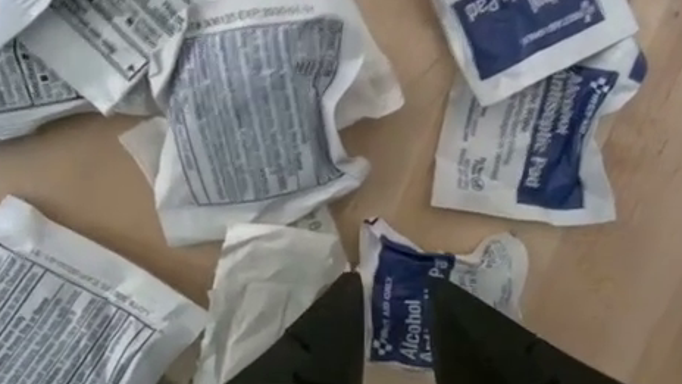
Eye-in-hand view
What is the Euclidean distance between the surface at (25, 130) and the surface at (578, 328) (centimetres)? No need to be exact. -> 15
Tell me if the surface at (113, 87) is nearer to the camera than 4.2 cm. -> No
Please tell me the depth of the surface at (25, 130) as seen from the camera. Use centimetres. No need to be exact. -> 10
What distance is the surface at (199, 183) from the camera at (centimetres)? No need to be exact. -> 10
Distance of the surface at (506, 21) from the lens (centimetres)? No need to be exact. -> 11
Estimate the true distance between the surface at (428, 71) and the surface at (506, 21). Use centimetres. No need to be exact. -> 2
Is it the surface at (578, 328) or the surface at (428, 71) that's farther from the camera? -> surface at (578, 328)
